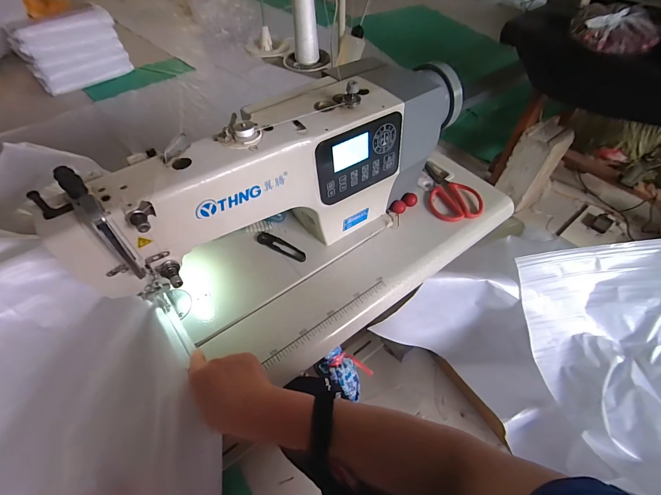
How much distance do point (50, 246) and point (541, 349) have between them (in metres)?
0.78

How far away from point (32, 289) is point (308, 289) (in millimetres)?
377

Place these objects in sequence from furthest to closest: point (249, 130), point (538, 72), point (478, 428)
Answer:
point (538, 72), point (478, 428), point (249, 130)

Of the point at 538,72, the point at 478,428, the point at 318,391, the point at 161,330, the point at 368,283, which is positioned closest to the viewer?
the point at 161,330

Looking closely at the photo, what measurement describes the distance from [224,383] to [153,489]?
0.14m

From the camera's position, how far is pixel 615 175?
1.48 m

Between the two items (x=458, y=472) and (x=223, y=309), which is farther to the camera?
(x=223, y=309)

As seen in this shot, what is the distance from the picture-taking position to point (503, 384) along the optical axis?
713mm

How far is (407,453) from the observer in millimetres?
331

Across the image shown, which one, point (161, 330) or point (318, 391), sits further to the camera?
point (318, 391)

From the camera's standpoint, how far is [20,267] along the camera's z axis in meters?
0.45

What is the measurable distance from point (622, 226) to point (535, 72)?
0.82 m

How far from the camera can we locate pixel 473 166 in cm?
171.9

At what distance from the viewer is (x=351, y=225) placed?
592mm

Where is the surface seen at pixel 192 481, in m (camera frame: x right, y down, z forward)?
(-0.158, 0.266, 0.377)

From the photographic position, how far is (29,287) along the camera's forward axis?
1.461ft

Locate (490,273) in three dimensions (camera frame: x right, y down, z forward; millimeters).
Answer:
(375, 60, 776)

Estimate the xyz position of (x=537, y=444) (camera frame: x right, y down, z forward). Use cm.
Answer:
(39.3, 37.5, 63.0)

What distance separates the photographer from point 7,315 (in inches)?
16.66

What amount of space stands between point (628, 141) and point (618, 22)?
78.6cm

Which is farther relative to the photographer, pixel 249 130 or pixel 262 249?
pixel 262 249

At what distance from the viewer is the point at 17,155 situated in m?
1.49

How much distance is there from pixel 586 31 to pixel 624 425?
45.46 inches
